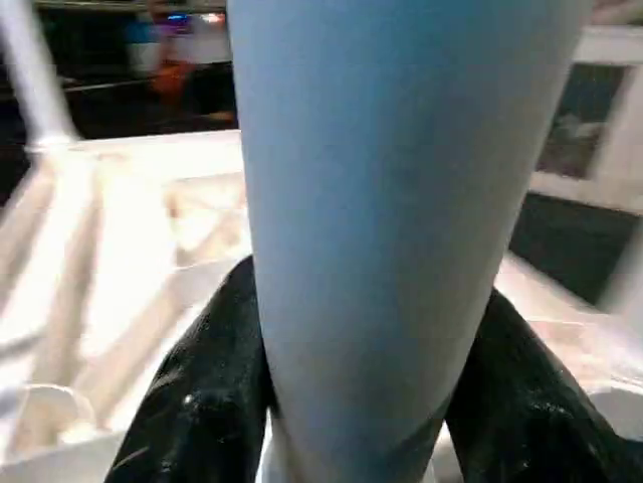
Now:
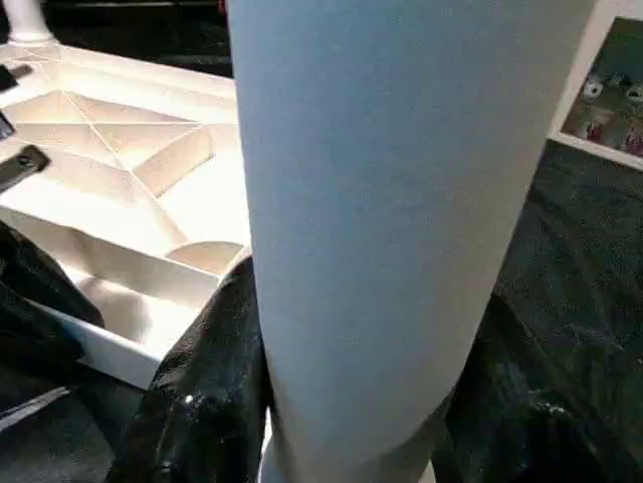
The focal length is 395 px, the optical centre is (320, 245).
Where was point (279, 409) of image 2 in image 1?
on the gripper
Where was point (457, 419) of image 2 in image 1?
on the gripper
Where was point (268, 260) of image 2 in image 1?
moved
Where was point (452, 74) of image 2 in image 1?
out of view
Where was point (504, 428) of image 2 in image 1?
on the gripper
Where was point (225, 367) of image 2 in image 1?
on the gripper
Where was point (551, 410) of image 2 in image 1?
on the gripper
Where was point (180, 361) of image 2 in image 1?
on the gripper
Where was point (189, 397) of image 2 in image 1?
on the gripper
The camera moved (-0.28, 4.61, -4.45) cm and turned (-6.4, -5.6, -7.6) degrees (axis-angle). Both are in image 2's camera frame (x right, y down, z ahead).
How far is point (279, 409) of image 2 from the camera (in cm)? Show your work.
In image 1: it moves with the camera, so can't triangulate
Depth ≈ 7.8 cm
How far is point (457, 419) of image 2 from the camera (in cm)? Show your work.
In image 1: it moves with the camera, so can't triangulate
Depth ≈ 7.8 cm
